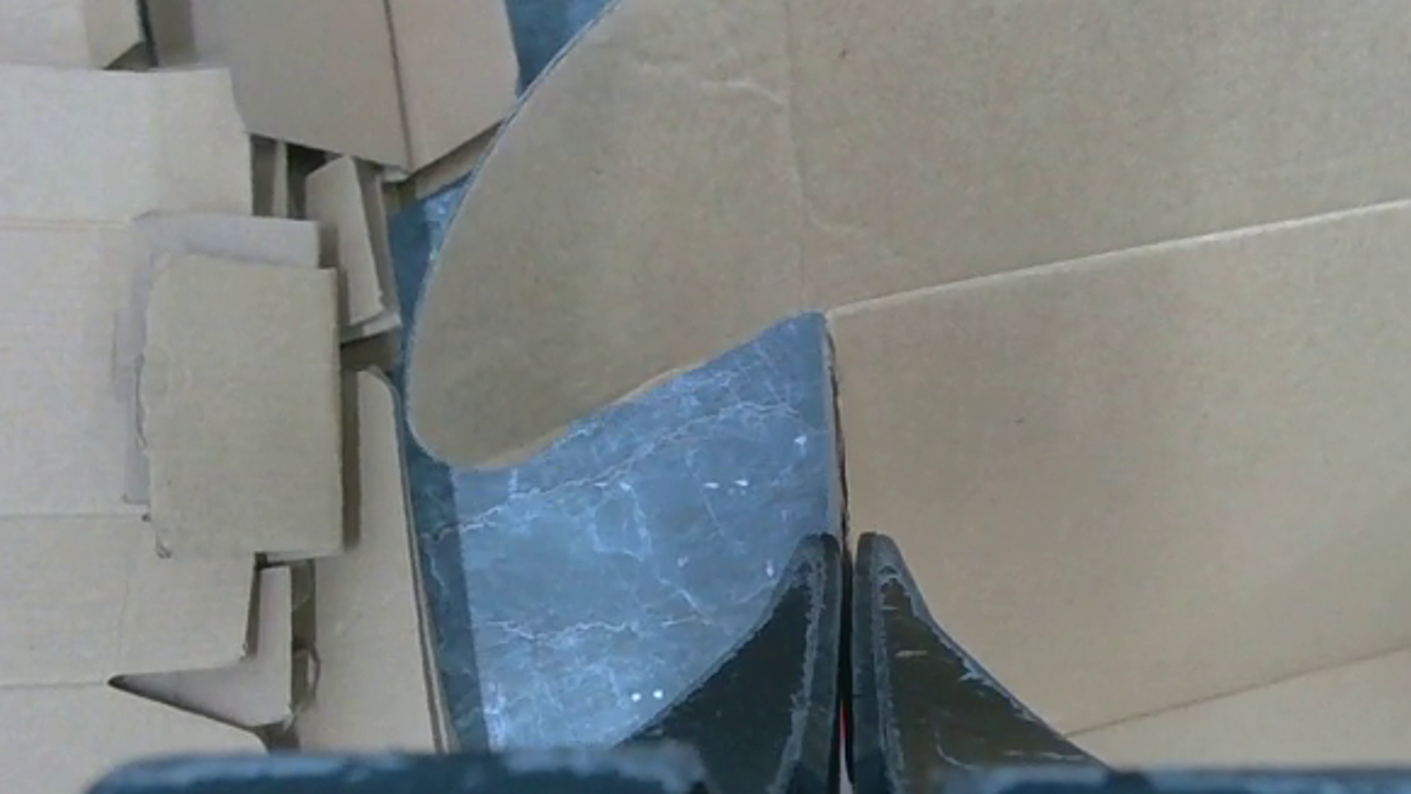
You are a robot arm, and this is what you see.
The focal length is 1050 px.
The box seen at <1300, 185> is where the cardboard seen at <244, 319> has to end up. Which way does it move, left or right? Format: JSON
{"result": "right"}

Moving the cardboard seen at <244, 319> so it sits at the box seen at <1300, 185>: farther from the camera, or closer to the camera? Format: JSON
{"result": "closer"}

